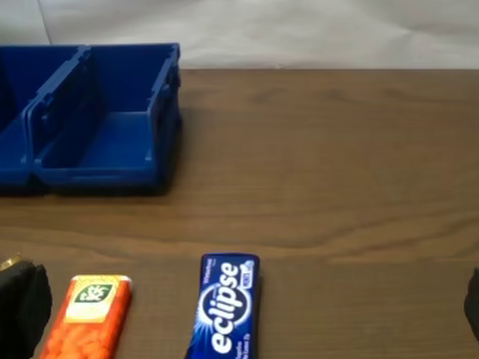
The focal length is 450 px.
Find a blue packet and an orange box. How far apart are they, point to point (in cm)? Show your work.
Blue packet: pixel (227, 311), depth ≈ 26.0 cm
Orange box: pixel (82, 338), depth ≈ 25.4 cm
Gap across the image ≈ 8.3 cm
Depth gap = 26.0 - 25.4 = 0.6 cm
Total distance = √(gap across the image² + depth gap²) = √(8.3² + 0.6²) = 8.3 cm
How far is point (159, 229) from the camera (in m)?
0.352
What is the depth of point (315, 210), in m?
0.371
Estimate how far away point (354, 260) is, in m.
0.325
